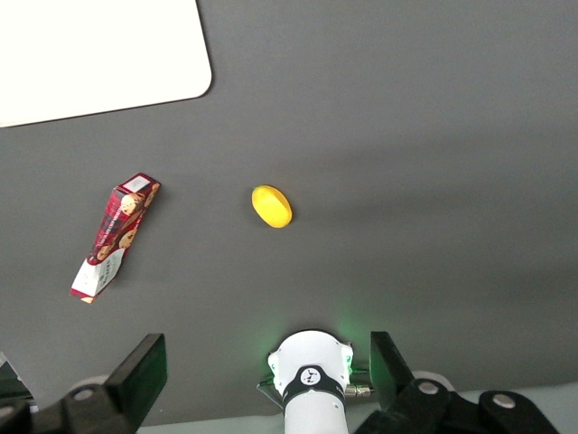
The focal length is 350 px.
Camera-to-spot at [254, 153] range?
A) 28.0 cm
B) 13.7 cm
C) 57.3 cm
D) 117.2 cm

C) 57.3 cm

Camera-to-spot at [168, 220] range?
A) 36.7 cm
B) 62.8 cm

B) 62.8 cm

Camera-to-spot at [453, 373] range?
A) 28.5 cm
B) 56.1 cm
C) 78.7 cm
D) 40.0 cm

C) 78.7 cm

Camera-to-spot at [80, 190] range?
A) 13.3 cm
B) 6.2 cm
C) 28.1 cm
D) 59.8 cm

D) 59.8 cm

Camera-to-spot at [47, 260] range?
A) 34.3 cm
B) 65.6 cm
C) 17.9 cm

B) 65.6 cm

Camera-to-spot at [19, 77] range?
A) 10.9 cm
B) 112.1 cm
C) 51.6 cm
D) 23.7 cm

C) 51.6 cm

